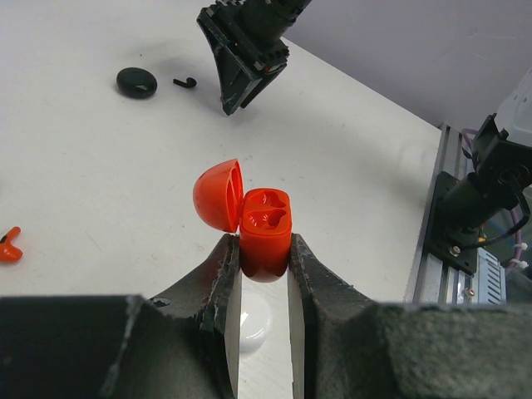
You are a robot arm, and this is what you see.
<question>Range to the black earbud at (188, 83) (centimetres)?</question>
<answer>46</answer>
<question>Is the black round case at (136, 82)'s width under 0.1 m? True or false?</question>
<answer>true</answer>
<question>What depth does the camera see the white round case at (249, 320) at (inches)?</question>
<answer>10</answer>
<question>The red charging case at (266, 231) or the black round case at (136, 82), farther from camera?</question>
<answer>black round case</answer>
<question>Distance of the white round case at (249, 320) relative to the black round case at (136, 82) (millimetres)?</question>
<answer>321</answer>
